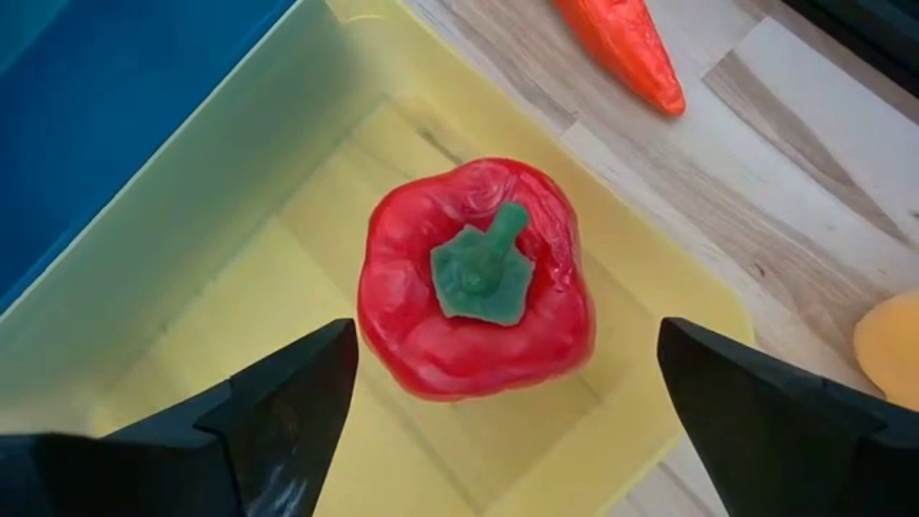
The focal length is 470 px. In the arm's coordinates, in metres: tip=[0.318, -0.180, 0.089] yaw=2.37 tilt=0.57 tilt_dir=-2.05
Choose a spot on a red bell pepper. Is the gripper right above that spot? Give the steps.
Red bell pepper: pixel (478, 280)
Spot straight below the gripper: (512, 340)
Gap right in the picture: about -0.008 m
Gap up in the picture: about 0.016 m
Picture right, in the arm's axes = (cos(yaw), sin(yaw)) = (cos(2.37), sin(2.37)) = (-0.717, 0.697)
Picture up, in the arm's axes = (-sin(yaw), cos(yaw)) = (-0.697, -0.717)
Move = gap right * picture right + gap up * picture up = -0.008 * (-0.717, 0.697) + 0.016 * (-0.697, -0.717) = (-0.005, -0.017) m
New position = tip + move = (0.318, -0.180) + (-0.005, -0.017) = (0.313, -0.197) m
Distance to move = sqrt((-0.005)^2 + (-0.017)^2) = 0.018 m
Lined up (within 0.02 m)? 0.018 < 0.02, so yes
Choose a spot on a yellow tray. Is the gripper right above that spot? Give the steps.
Yellow tray: pixel (230, 345)
Spot straight below the gripper: (512, 340)
Gap right in the picture: about -0.141 m
Gap up in the picture: about -0.002 m
Picture right, in the arm's axes = (cos(yaw), sin(yaw)) = (cos(2.37), sin(2.37)) = (-0.717, 0.697)
Picture up, in the arm's axes = (-sin(yaw), cos(yaw)) = (-0.697, -0.717)
Move = gap right * picture right + gap up * picture up = -0.141 * (-0.717, 0.697) + (-0.002) * (-0.697, -0.717) = (0.102, -0.097) m
New position = tip + move = (0.318, -0.180) + (0.102, -0.097) = (0.420, -0.277) m
Distance to move = sqrt(0.102^2 + (-0.097)^2) = 0.141 m
Lined up (within 0.02 m)? 0.141 >= 0.02, so no
